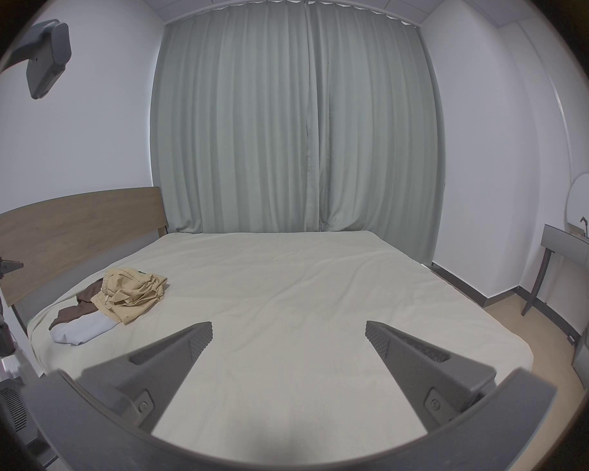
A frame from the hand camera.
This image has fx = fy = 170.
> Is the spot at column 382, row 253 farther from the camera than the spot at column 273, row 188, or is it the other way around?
The spot at column 273, row 188.
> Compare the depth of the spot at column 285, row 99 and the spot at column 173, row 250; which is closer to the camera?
The spot at column 173, row 250.
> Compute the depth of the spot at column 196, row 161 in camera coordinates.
1.27 m.
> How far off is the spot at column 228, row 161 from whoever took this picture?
1.31 m.
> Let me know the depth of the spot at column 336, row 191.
1.39 m.
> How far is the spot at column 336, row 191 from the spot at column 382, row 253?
0.68 m.
